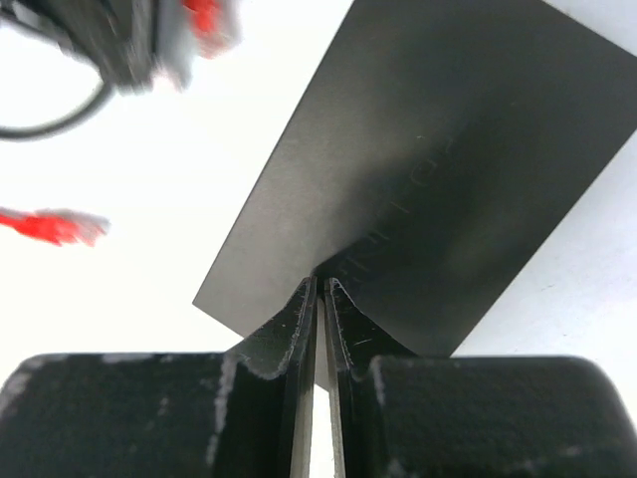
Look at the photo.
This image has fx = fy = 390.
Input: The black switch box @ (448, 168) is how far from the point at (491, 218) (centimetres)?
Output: 2.6 cm
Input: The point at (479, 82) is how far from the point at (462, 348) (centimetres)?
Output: 11.6 cm
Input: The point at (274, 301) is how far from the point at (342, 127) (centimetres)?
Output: 7.8 cm
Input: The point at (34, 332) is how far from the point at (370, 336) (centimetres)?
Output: 23.0 cm
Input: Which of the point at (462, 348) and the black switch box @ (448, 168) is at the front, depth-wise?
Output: the black switch box @ (448, 168)
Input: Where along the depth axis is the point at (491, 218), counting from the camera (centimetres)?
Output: 15.6 cm
